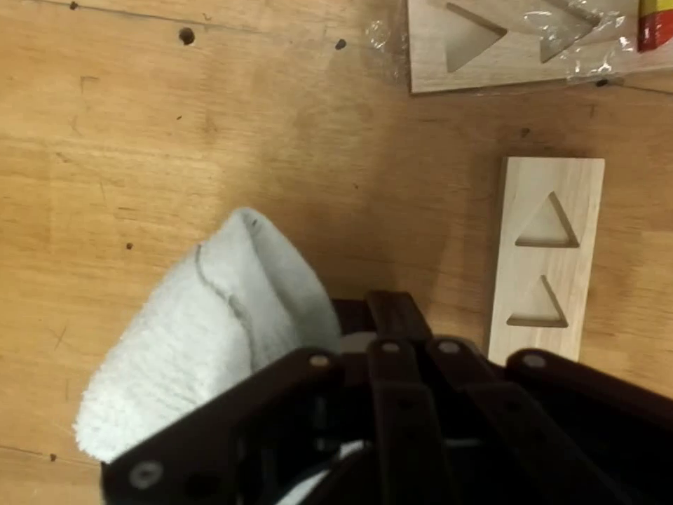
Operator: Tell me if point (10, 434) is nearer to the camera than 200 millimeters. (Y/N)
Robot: N
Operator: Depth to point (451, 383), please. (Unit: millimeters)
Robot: 114 millimeters
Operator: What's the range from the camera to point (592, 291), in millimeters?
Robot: 324 millimeters
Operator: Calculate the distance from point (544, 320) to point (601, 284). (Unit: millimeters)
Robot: 40 millimeters
